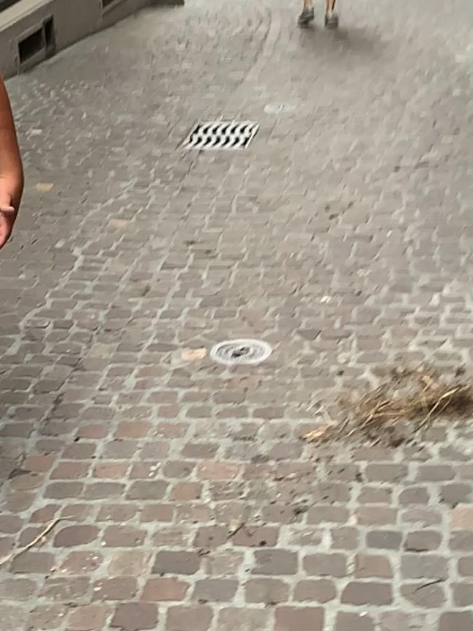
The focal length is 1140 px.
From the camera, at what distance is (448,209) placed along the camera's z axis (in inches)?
189

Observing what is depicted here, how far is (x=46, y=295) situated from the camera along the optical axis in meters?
4.21

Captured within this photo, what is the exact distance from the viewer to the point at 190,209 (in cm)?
504

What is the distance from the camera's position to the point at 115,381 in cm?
349

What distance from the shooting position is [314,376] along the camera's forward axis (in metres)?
3.42

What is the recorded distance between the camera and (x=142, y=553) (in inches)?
103

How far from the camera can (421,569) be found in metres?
2.46

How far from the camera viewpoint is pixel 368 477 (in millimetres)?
2836

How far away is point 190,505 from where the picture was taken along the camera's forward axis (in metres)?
2.79
